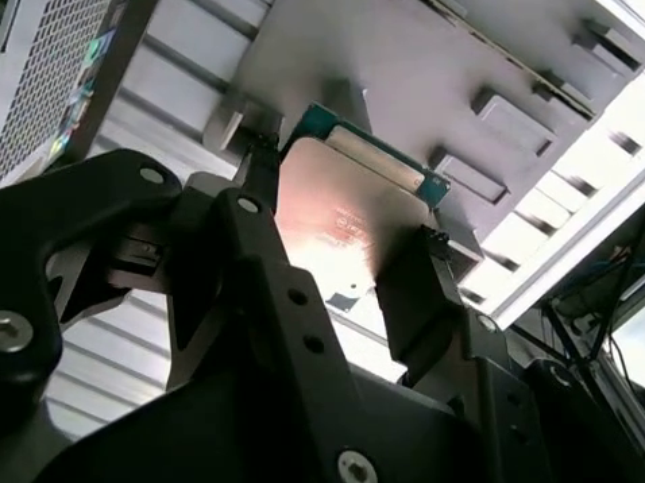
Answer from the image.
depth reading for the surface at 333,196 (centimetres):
14.2
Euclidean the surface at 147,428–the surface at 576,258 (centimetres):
42.9
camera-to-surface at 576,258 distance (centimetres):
43.0
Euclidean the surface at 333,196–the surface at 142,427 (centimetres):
9.0
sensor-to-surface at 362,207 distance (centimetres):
14.4
